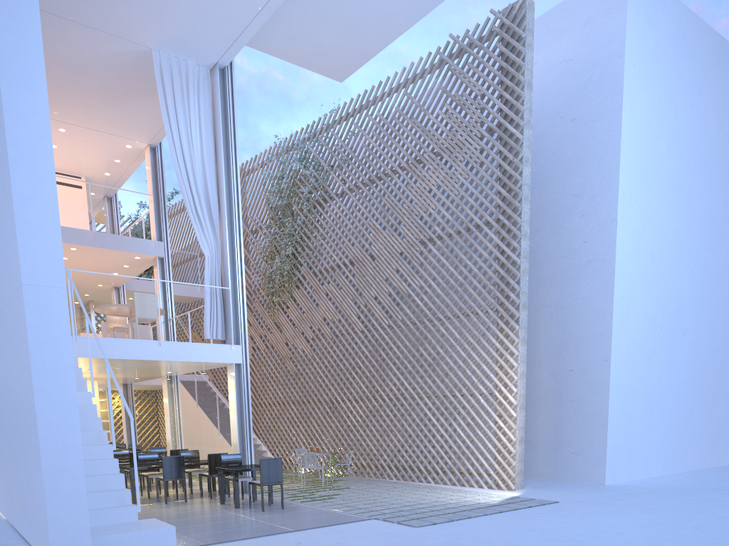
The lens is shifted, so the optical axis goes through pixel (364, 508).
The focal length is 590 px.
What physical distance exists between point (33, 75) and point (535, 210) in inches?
192

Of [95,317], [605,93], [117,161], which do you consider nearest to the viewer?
[605,93]

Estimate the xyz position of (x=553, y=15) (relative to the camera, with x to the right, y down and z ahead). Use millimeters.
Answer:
(1841, -4801, 5705)

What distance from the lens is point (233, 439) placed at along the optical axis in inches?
220

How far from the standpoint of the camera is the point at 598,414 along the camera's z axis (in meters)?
5.81

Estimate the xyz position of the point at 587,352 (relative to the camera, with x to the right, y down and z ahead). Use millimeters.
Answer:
(2217, -1551, 5820)

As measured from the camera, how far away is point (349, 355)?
6948 mm

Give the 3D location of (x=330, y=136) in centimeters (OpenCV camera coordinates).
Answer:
(-39, -427, 672)

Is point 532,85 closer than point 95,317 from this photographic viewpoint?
Yes

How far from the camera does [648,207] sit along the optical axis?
18.8 feet

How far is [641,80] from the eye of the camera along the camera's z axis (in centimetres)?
540

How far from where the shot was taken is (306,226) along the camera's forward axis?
7221mm

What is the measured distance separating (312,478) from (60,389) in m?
4.03

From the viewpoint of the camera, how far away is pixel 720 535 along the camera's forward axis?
345 centimetres

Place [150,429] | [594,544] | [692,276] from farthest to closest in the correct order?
[150,429]
[692,276]
[594,544]

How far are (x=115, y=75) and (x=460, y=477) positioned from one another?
4.78 metres

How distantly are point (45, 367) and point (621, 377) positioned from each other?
16.6 ft

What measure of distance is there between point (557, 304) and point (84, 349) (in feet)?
14.8

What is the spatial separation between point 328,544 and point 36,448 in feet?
5.27

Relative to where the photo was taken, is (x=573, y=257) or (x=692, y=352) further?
(x=692, y=352)

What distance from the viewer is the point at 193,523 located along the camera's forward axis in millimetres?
4136

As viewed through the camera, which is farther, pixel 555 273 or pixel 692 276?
pixel 692 276

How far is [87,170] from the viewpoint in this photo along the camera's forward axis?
7141 millimetres
